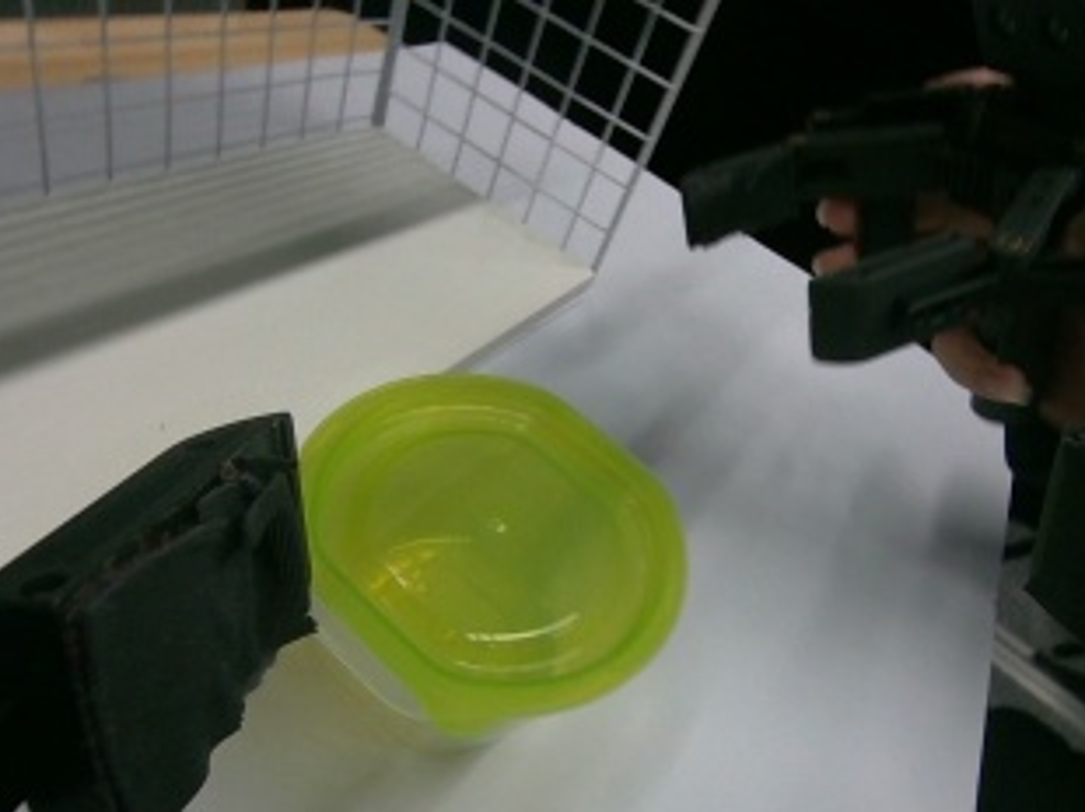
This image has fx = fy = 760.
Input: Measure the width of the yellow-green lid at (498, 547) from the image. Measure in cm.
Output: Roughly 10.1 cm.
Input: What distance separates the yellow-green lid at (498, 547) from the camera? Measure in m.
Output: The camera is 0.199 m from the yellow-green lid at (498, 547).
